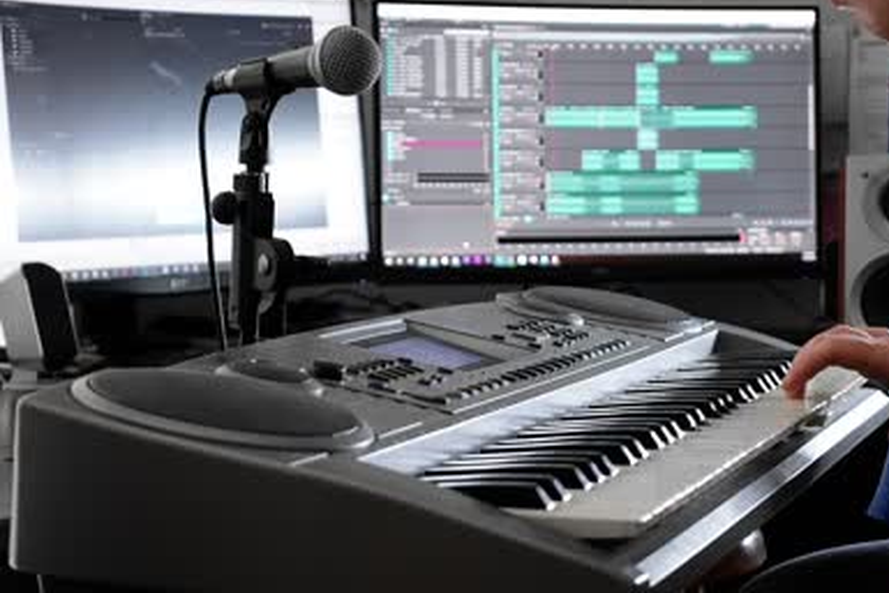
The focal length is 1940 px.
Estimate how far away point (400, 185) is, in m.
2.204
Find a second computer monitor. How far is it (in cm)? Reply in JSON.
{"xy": [599, 137], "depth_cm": 222.9}
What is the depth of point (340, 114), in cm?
215.3
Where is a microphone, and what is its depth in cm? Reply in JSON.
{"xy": [310, 68], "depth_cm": 149.8}
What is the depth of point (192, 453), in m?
1.205
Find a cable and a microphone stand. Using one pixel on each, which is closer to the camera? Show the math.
Cable: at (211, 227), depth ≈ 172.8 cm
Microphone stand: at (255, 229), depth ≈ 154.7 cm
Compare the depths: 154.7 < 172.8
Answer: microphone stand
